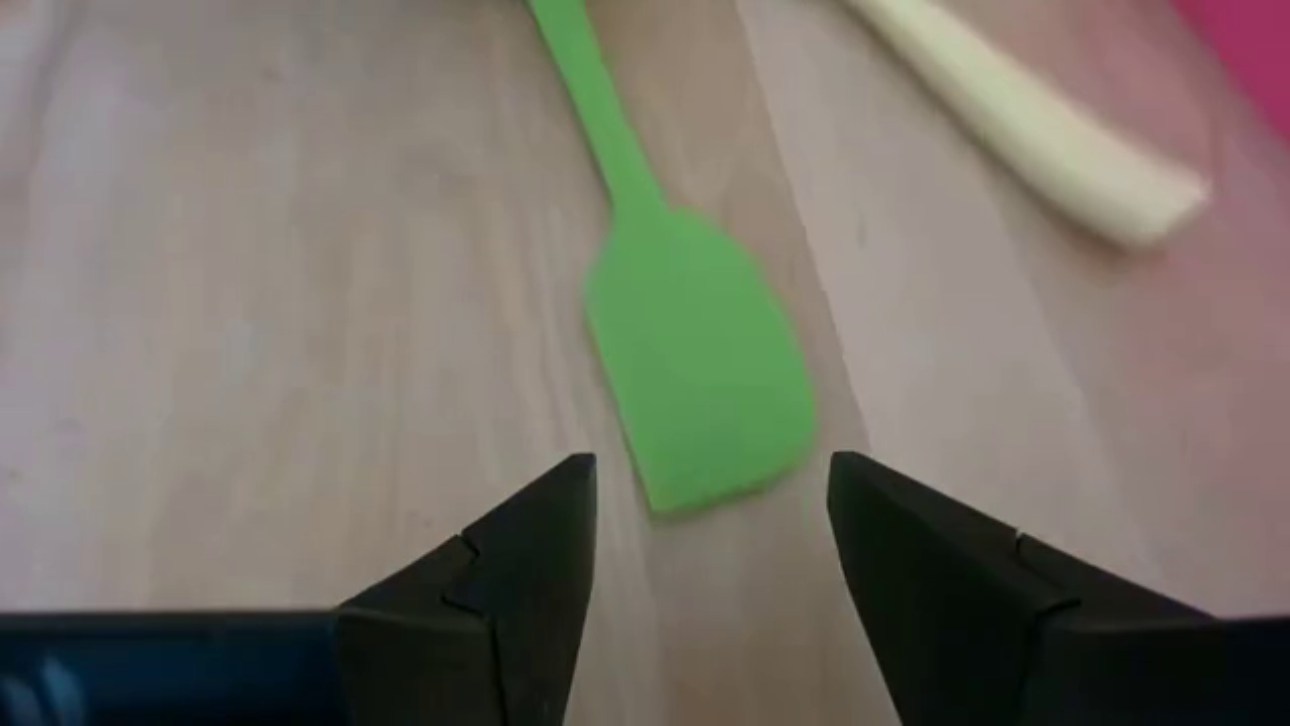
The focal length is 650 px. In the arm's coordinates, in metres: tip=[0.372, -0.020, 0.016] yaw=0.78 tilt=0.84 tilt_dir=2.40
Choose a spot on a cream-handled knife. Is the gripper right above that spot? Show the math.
Cream-handled knife: at (1125, 192)
Going straight down, the gripper lands at: (709, 505)
Gap right in the image ≈ 0.092 m
Gap up in the image ≈ 0.063 m
Image right, in the arm's axes = (cos(yaw), sin(yaw)) = (cos(0.78), sin(0.78)) = (0.711, 0.703)
Image up, in the arm's axes = (-sin(yaw), cos(yaw)) = (-0.703, 0.711)
Move = gap right * image right + gap up * image up = 0.092 * (0.711, 0.703) + 0.063 * (-0.703, 0.711) = (0.021, 0.109) m
Goal = tip + move = (0.372, -0.020) + (0.021, 0.109) = (0.393, 0.089) m
Length of the move = sqrt(0.021^2 + 0.109^2) = 0.111 m
Lined up (within 0.02 m)? 0.111 >= 0.02, so no
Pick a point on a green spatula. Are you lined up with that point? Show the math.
Green spatula: at (700, 355)
Going straight down, the gripper lands at: (709, 505)
Gap right in the image ≈ -0.001 m
Gap up in the image ≈ 0.030 m
Image right, in the arm's axes = (cos(yaw), sin(yaw)) = (cos(0.78), sin(0.78)) = (0.711, 0.703)
Image up, in the arm's axes = (-sin(yaw), cos(yaw)) = (-0.703, 0.711)
Move = gap right * image right + gap up * image up = -0.001 * (0.711, 0.703) + 0.030 * (-0.703, 0.711) = (-0.022, 0.021) m
Goal = tip + move = (0.372, -0.020) + (-0.022, 0.021) = (0.350, 0.001) m
Length of the move = sqrt((-0.022)^2 + 0.021^2) = 0.030 m
Lined up (within 0.02 m)? 0.030 >= 0.02, so no
